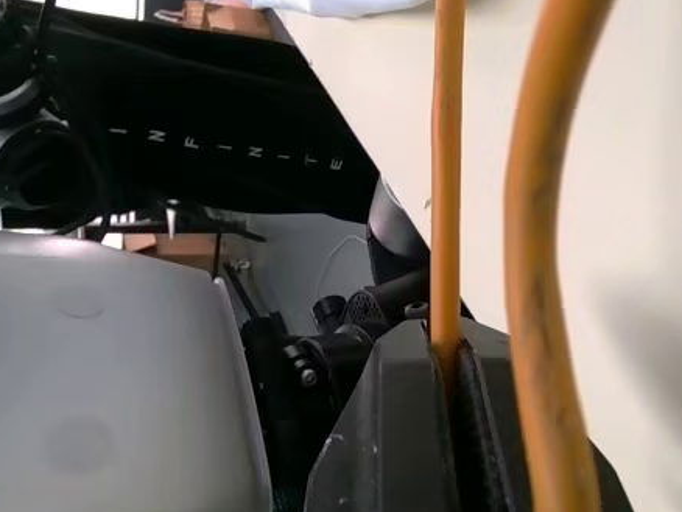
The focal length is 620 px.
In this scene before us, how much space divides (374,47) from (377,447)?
0.20 metres

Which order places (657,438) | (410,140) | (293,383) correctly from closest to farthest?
(657,438)
(410,140)
(293,383)

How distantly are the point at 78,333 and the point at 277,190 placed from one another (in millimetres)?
604

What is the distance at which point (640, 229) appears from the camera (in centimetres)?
13.1

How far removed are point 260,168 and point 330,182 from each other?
0.10m

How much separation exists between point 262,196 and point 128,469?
25.38 inches

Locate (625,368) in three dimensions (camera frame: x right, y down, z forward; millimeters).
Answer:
(64, 25, 133)

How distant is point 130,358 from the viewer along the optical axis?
9.53 inches

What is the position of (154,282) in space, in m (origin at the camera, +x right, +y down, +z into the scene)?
(-0.081, 0.012, 0.273)

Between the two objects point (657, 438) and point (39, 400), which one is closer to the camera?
point (657, 438)

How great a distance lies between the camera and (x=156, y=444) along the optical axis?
22.1cm

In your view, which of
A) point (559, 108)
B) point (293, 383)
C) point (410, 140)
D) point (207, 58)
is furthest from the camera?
point (207, 58)

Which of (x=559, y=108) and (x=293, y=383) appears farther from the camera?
(x=293, y=383)

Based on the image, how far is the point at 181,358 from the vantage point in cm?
24.7

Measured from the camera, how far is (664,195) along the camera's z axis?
0.13 meters

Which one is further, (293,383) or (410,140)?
(293,383)

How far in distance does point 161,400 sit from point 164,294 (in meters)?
0.05

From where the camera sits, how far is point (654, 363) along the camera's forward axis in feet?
0.42

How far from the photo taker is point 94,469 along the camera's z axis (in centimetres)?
21.0

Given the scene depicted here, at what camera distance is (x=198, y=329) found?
26.0 cm

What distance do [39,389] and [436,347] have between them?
193 mm

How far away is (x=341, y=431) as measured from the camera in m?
0.07

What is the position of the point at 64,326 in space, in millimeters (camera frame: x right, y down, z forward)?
(-109, 28, 246)
